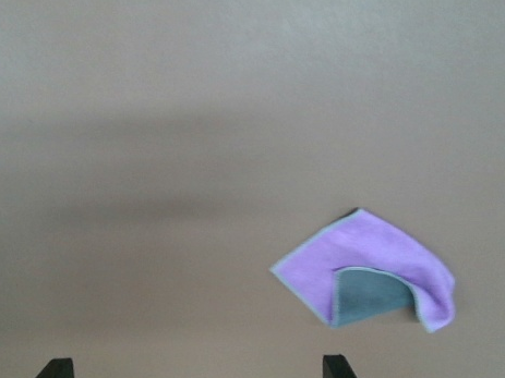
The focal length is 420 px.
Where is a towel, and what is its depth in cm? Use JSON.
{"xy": [360, 269], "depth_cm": 59.8}
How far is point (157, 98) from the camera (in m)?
0.532
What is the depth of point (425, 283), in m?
0.587
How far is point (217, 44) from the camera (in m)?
0.508
